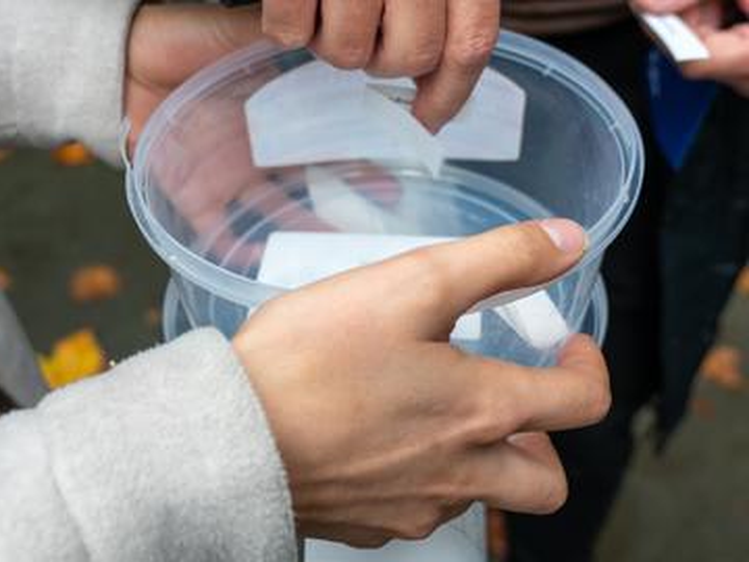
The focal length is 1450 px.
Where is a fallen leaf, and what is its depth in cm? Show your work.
Location: (73, 359)
Edges: (44, 375), (98, 344)
Apparent span = sqrt((98 - 44)**2 + (375 - 344)**2) = 62 px
True span ~ 6.0 cm
Depth = focal length * true span / apparent span = 1450 * 6.0 / 62 = 140.3 cm
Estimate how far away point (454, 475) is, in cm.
62.3
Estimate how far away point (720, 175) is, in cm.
90.2
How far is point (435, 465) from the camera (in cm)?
61.6
